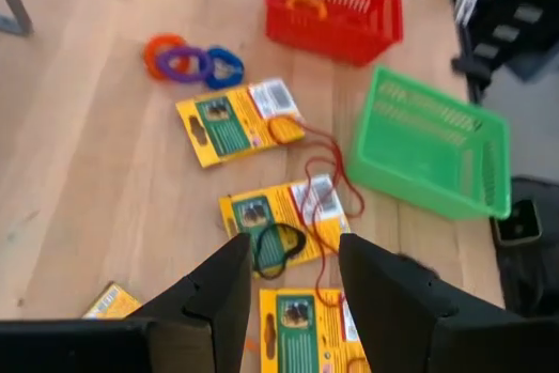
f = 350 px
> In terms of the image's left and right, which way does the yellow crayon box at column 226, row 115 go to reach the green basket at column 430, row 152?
Right.
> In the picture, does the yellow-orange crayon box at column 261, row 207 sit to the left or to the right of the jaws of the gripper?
Left.
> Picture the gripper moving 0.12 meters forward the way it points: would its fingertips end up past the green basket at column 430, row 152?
No.
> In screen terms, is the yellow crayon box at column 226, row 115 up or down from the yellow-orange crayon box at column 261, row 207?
Up.
